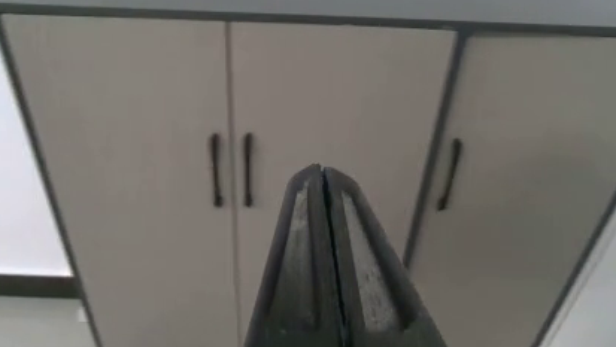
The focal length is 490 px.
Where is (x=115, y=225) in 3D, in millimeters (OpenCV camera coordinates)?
(-224, 61, 556)

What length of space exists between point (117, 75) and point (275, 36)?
0.15m

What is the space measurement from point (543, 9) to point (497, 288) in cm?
34.8

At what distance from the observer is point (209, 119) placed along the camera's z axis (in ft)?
1.60

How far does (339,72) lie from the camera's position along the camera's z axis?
469mm

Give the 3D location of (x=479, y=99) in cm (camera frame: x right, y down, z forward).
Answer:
(16.8, -7.3, 49.4)

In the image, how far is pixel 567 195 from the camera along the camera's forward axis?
56.9 cm

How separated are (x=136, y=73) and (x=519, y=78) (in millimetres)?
365

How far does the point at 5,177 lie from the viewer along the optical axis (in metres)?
0.78

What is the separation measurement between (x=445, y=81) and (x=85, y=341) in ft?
2.56

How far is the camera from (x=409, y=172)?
0.54 metres

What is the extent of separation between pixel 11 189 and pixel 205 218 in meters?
0.45

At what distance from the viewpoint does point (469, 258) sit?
2.031 feet

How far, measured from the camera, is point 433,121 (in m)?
0.50

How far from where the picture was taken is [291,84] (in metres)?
0.47

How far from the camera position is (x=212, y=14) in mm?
439

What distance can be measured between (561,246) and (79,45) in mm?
586

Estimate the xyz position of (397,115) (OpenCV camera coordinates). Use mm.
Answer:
(88, -57, 497)
